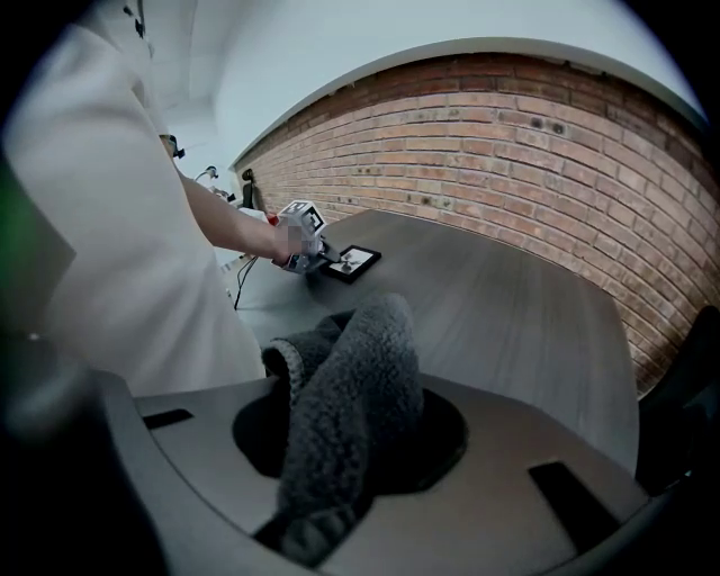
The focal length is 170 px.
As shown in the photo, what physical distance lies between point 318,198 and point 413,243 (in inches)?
39.76

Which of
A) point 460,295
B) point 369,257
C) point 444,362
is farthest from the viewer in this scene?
point 369,257

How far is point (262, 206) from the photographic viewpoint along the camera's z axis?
92.39 inches

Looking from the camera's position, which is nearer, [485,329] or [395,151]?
[485,329]

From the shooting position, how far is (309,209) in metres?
0.362

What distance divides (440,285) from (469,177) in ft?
1.568

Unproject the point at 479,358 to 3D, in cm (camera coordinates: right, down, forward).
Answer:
(21.4, 12.9, 24.9)

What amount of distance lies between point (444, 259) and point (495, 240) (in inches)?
12.06

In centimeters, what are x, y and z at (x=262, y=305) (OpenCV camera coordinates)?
(-24.7, 5.3, 40.7)

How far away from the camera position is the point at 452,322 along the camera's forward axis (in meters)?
0.314

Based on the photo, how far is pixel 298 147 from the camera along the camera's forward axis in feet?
3.585

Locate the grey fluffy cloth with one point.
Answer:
[363,361]

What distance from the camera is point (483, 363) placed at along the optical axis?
24.0cm

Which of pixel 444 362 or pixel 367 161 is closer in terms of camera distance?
pixel 444 362

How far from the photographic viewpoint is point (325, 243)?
0.434m

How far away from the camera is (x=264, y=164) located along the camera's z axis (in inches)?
64.11

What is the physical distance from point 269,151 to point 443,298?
2.120 meters

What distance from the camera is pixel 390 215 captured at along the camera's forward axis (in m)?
0.832
